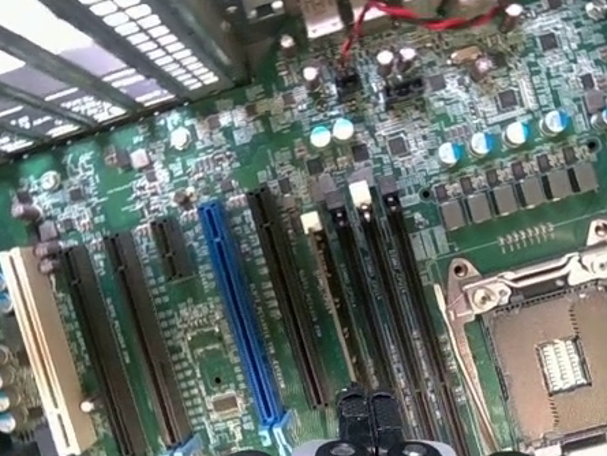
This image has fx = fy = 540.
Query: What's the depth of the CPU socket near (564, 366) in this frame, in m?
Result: ~0.202 meters
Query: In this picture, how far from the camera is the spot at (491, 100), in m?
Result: ~0.207 meters
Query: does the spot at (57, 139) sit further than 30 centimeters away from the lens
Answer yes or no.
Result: No
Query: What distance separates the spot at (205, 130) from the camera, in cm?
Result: ~22.1 centimeters
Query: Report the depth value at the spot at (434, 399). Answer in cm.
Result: ~20.6 centimeters
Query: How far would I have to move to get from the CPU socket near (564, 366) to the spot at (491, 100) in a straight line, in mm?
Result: ~107 millimeters
